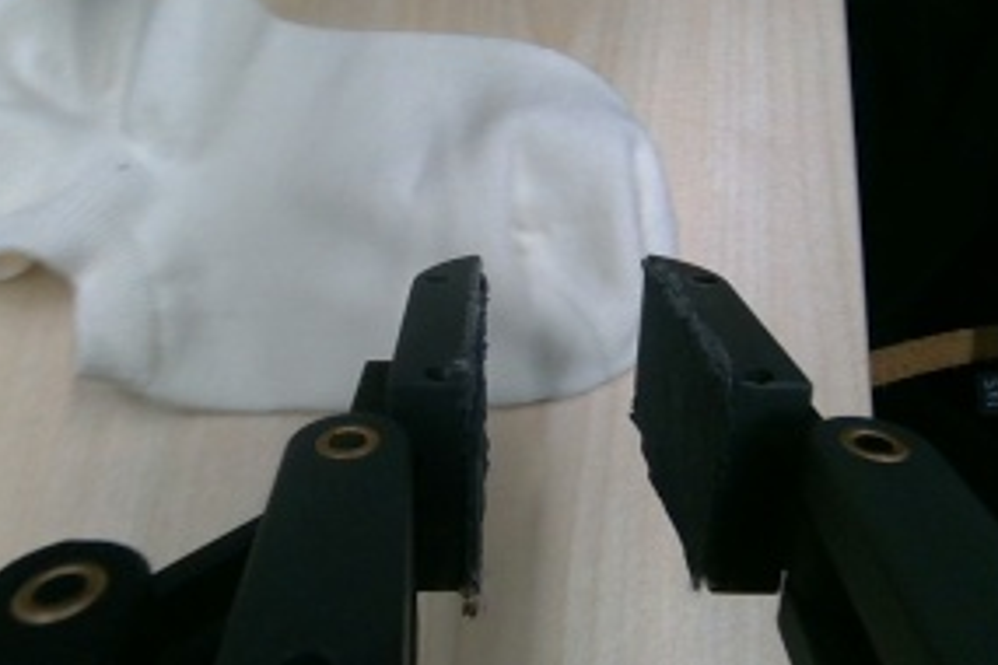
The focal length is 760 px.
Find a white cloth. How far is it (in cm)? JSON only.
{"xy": [201, 152], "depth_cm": 16.0}
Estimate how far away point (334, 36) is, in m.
0.171
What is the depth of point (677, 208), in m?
0.164
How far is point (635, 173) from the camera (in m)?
0.156
